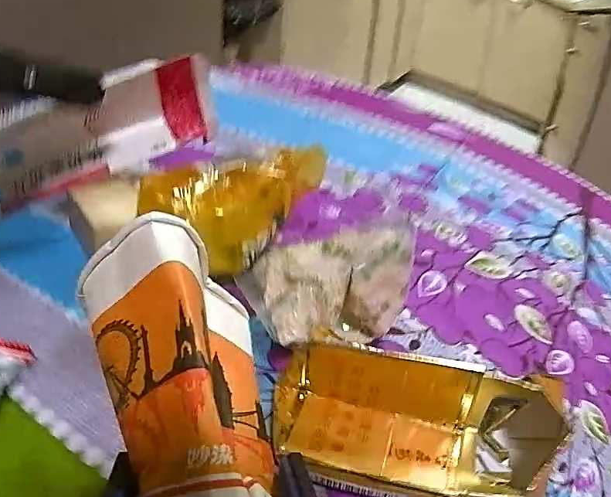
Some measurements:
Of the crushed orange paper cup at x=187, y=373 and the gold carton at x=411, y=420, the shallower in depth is the crushed orange paper cup.
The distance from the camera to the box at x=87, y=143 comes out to 20.7 cm.
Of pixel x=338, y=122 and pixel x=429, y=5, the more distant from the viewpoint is pixel x=429, y=5.
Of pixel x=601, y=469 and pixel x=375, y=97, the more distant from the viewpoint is pixel x=375, y=97.
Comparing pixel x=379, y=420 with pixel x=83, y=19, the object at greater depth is pixel x=83, y=19.
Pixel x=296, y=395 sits 16.1 cm from the camera.
